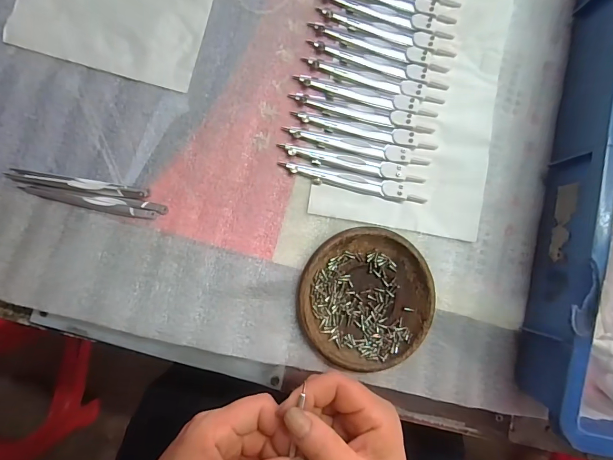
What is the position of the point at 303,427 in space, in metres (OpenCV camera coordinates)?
(-0.002, 0.119, 0.225)

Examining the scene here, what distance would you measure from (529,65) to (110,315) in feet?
1.403

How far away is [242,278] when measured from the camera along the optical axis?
30.5 cm

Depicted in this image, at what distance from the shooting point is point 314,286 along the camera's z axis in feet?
1.003

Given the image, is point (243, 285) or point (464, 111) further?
point (464, 111)

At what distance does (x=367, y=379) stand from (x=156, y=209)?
227 millimetres

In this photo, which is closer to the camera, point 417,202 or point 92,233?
point 92,233

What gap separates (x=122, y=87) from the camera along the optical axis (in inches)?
12.32

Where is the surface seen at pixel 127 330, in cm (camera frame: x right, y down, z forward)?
(-13.4, 7.5, 27.9)

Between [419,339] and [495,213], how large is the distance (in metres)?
0.134

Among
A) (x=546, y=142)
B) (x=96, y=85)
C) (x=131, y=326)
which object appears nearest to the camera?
(x=131, y=326)

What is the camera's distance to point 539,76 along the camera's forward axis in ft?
1.170

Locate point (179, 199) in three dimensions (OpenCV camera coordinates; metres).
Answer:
(-0.107, -0.026, 0.312)

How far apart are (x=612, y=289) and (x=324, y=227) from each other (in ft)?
0.685

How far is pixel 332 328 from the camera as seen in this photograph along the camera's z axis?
1.016ft

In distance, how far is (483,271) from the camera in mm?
335

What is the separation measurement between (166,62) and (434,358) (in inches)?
13.49

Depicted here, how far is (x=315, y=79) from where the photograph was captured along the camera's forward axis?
1.086ft

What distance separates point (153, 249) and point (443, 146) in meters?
0.264

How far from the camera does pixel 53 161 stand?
0.304m

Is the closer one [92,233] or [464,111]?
[92,233]

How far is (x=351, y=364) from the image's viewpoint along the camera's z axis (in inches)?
11.98

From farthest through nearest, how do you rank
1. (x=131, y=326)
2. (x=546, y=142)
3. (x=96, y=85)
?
(x=546, y=142) → (x=96, y=85) → (x=131, y=326)
